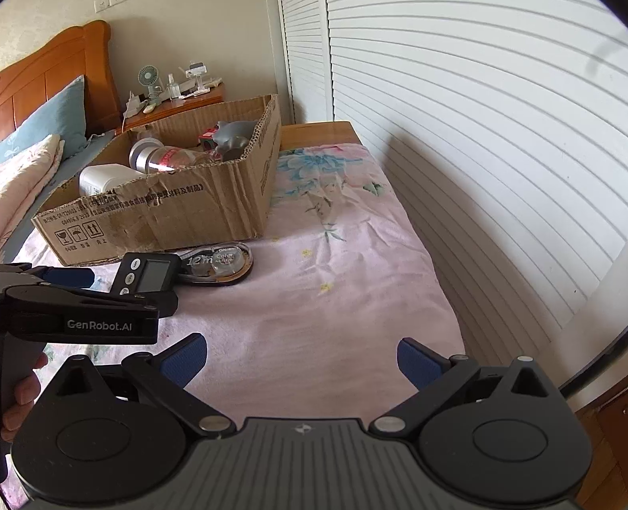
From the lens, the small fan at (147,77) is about 39.1 in away.
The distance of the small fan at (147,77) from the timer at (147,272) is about 50.2 in.
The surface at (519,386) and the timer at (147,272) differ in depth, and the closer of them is the surface at (519,386).
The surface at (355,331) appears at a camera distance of 7.0 in.
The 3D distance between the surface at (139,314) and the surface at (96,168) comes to 9.8 in.
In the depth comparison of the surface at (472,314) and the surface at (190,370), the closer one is the surface at (190,370).
